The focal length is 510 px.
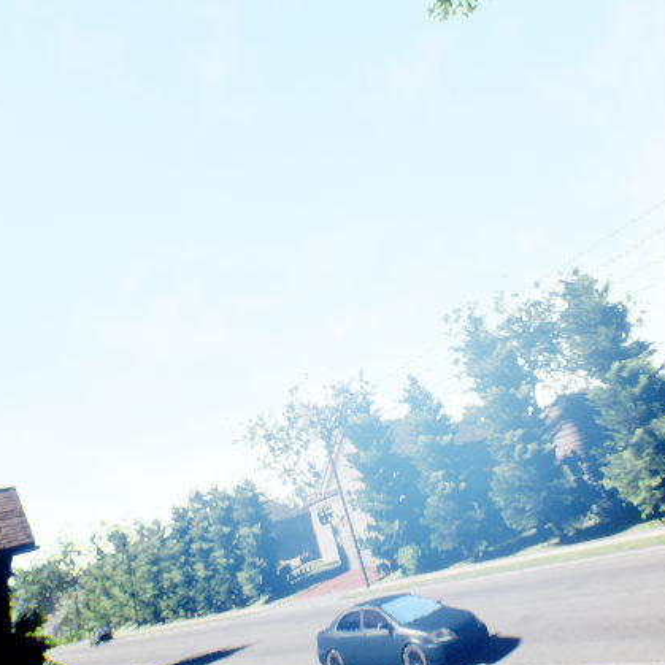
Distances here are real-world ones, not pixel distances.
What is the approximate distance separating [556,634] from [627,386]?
40.0ft

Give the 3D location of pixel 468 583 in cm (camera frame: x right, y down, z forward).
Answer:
(588, 1078, 2088)

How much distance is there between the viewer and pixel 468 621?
1120cm

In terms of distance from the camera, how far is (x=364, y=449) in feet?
109

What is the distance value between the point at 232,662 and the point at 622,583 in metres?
16.0

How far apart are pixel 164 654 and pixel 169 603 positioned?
98.5 feet

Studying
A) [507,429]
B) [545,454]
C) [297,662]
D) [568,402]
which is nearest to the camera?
[297,662]

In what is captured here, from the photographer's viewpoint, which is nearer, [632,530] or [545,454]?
[632,530]

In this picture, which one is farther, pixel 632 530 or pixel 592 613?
pixel 632 530

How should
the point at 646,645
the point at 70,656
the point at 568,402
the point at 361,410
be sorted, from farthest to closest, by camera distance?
the point at 70,656
the point at 361,410
the point at 568,402
the point at 646,645

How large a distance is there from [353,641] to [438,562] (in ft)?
60.1

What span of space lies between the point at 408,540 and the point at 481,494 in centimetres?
549

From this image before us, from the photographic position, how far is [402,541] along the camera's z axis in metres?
29.3

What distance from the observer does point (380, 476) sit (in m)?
32.6

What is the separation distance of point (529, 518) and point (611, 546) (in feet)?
16.7

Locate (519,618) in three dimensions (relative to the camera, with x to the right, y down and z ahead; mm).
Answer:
(5115, 7800, 13159)

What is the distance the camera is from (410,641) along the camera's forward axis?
11.0 metres

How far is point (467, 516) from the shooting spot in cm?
2651

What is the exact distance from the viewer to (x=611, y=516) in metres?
24.6

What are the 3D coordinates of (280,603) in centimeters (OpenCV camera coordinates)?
(-388, 2098, 3827)

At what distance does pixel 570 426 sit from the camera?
2626 cm

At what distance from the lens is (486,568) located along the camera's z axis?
2224cm

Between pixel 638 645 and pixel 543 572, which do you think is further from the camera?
pixel 543 572
